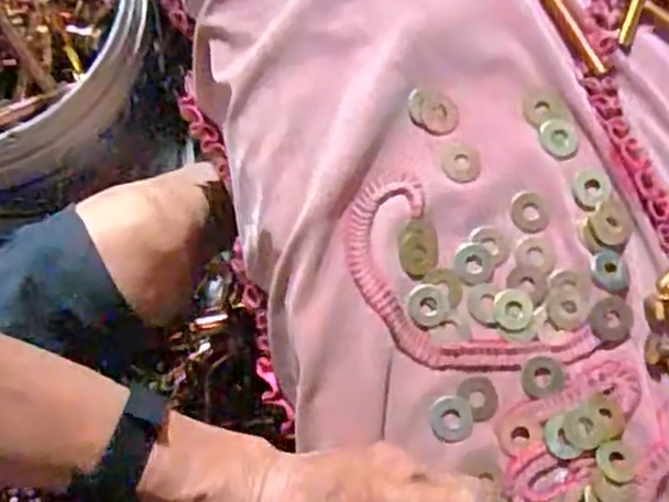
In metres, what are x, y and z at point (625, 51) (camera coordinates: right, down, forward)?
(0.190, -0.131, 0.512)

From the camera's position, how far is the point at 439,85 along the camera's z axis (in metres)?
0.499

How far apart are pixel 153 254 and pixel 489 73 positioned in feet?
0.829

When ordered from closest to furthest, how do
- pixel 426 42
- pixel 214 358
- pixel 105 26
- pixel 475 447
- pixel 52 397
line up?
pixel 52 397 → pixel 475 447 → pixel 426 42 → pixel 105 26 → pixel 214 358

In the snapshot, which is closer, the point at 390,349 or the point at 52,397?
the point at 52,397

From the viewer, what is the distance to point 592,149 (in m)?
0.495

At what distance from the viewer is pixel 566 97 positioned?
501mm

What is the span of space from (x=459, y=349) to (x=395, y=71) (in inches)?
7.01

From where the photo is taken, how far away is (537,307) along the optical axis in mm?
477

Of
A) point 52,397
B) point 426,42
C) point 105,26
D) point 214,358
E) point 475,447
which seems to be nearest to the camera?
point 52,397

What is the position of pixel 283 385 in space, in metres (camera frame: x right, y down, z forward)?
(-0.033, 0.088, 0.510)

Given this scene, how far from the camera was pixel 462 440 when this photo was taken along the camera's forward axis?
17.90 inches

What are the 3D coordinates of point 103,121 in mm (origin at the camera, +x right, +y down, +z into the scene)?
(-197, -110, 663)

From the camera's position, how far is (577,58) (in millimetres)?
507

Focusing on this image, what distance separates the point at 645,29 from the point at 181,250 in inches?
13.60

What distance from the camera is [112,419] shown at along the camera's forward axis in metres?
0.390

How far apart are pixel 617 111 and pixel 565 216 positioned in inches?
2.95

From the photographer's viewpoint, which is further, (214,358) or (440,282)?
(214,358)

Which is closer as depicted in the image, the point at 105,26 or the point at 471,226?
the point at 471,226

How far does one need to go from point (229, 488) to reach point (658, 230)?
11.71 inches

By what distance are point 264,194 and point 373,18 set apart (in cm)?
13.6

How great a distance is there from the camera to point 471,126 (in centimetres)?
49.9

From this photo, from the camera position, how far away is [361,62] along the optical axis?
49.8 cm
